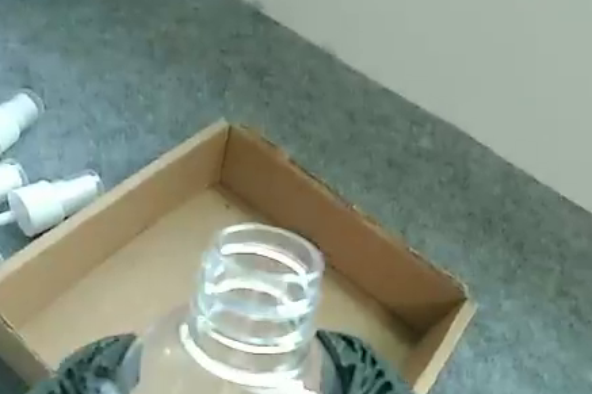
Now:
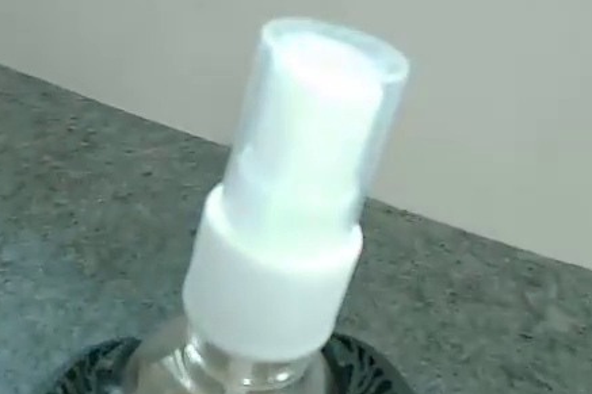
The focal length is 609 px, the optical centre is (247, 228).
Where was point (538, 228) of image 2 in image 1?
[430, 94]
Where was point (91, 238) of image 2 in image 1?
[159, 39]
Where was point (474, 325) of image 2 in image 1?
[377, 137]
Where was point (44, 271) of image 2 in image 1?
[130, 51]
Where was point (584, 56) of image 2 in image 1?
out of view
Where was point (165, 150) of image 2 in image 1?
out of view
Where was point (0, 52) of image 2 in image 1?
out of view
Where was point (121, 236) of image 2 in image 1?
[177, 42]
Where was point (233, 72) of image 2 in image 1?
out of view
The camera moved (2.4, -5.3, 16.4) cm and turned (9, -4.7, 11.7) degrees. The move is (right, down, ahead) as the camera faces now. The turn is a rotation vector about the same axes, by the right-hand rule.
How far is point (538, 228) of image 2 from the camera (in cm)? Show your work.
In image 1: (430, 94)
Lens distortion: small
Without the rotation = (430, 94) rotated by (-9, 4.7, -11.7) degrees = (458, 150)
Shift in x = 458 - 538 = -80 px
Pixels from centre = 458 - 247 = 211 px
Depth = (focal length * move right - pixels from centre * move ahead) / shift = (609 * 2.4 - 211 * 16.4) / (-80) = (1461.6 - 3460.4) / (-80) = -1998.8 / (-80) = 25.0 cm
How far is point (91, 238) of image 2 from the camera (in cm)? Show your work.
In image 1: (159, 39)
Lens distortion: small
Without the rotation = (159, 39) rotated by (-9, 4.7, -11.7) degrees = (186, 156)
Shift in x = 186 - 91 = 95 px
Pixels from centre = 186 - 247 = -61 px
Depth = (focal length * move right - pixels from centre * move ahead) / shift = (609 * 2.4 - (-61) * 16.4) / 95 = (1461.6 - (-1000.4)) / 95 = 2462 / 95 = 25.9 cm
